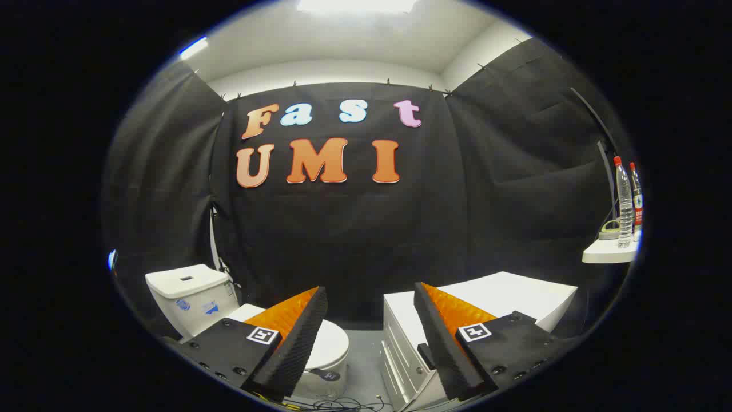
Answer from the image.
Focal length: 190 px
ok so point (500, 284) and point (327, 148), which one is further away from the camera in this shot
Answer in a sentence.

It's point (327, 148).

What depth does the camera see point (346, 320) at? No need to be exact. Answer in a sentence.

The camera is 47 inches from point (346, 320).

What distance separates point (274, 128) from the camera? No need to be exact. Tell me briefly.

Close to 45 inches.

